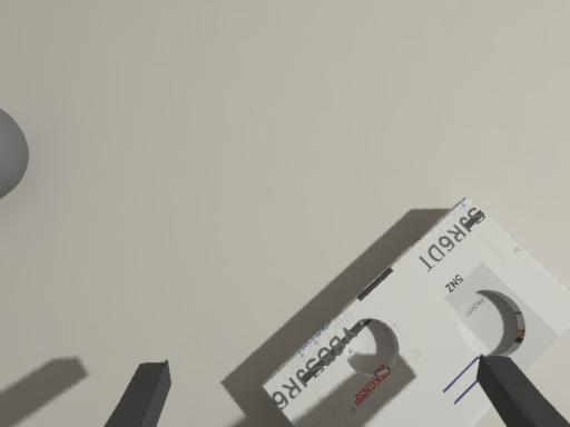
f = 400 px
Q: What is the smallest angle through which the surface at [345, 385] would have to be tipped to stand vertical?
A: ~90°.
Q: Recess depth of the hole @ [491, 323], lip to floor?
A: ~0.5 centimetres.
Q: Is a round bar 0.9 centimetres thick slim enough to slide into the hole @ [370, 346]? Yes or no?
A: Yes.
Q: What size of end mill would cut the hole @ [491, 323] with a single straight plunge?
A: ~2.1 centimetres.
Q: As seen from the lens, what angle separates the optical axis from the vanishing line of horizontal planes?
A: ~74°.
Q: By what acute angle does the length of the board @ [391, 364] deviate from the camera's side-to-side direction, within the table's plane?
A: ~41°.
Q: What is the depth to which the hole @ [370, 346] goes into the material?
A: ~0.6 centimetres.
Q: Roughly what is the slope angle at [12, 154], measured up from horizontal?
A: ~89°.
